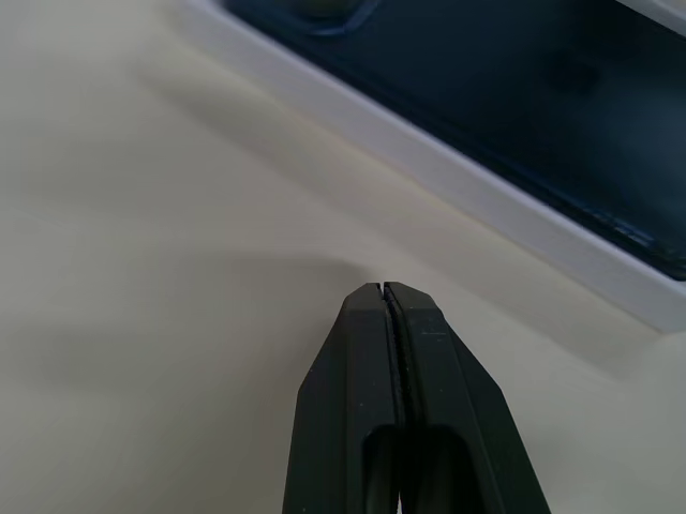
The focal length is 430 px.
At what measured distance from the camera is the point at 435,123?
4.64 inches

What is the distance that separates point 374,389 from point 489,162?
8.1 centimetres

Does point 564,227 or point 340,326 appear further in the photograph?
point 564,227

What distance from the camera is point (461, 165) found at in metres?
0.118

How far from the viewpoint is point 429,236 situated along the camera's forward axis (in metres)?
0.124

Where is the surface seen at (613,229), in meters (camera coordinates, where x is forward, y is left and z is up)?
(0.116, -0.075, 0.008)

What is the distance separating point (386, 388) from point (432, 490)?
1.6cm

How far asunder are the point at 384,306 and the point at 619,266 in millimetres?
78

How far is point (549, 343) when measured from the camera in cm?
12.0

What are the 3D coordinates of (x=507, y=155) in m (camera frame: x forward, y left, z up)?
(0.118, -0.046, 0.029)

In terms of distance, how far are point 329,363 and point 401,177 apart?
7.5 cm

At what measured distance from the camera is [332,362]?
0.070m

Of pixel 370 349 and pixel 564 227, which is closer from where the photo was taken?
pixel 370 349

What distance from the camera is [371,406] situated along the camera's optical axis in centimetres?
6.0

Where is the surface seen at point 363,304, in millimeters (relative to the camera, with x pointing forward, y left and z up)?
(81, -4, -9)

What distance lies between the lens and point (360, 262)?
0.120 m

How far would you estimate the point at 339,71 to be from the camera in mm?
118

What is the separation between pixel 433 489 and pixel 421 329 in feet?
0.080

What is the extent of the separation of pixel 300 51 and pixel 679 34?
12.5 cm

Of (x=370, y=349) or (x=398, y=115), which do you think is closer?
(x=370, y=349)

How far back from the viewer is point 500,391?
0.211 ft
